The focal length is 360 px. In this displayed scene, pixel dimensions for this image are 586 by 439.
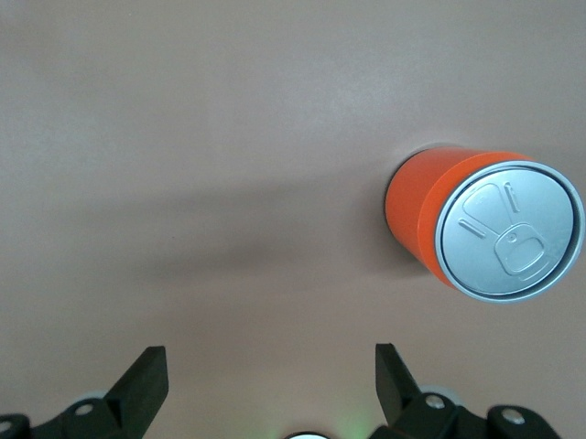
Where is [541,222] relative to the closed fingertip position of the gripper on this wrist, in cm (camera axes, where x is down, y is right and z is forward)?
(-5.8, 28.1, 22.2)

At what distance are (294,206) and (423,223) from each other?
0.233 m

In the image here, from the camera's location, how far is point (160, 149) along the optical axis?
572 mm

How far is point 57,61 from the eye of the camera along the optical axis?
0.542m

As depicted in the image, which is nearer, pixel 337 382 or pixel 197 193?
pixel 197 193

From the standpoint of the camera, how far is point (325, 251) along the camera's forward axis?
610mm

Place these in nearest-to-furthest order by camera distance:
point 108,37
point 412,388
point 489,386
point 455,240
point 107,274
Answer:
point 412,388
point 455,240
point 108,37
point 107,274
point 489,386

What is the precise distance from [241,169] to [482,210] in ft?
1.177

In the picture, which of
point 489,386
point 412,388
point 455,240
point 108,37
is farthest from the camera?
point 489,386

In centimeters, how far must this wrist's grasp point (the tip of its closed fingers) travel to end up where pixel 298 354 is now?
52.8

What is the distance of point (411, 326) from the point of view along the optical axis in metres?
0.641

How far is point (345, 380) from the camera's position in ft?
2.195

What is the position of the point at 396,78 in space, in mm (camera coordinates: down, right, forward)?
(-220, 156, 543)

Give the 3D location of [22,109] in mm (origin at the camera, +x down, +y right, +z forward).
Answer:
(-178, -435, 559)

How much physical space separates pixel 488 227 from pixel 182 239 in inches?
18.19

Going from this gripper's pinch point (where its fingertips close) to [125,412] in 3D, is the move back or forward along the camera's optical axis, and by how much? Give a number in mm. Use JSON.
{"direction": "back", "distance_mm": 49}

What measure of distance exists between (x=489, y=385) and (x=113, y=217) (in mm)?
752

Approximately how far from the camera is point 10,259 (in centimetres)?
61.8

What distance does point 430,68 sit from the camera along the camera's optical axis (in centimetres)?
53.9

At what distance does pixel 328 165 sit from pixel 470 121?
0.234 metres

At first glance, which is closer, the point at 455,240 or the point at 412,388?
the point at 412,388

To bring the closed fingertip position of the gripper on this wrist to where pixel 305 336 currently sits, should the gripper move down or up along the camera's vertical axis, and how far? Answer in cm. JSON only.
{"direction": "down", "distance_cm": 15.1}

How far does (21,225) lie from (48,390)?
33.1 centimetres

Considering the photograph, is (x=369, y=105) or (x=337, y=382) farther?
(x=337, y=382)

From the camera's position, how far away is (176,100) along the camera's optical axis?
55.4 cm

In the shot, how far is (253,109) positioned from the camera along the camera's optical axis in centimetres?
55.6

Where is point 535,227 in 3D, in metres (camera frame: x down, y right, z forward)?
(0.007, 0.264, 0.387)
